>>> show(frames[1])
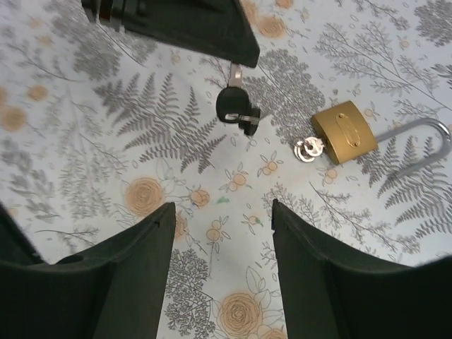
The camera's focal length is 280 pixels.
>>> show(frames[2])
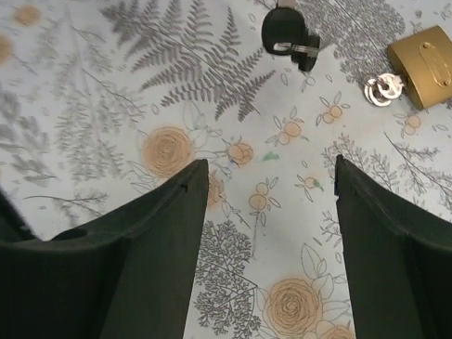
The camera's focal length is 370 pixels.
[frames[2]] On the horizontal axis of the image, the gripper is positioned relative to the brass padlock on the left.
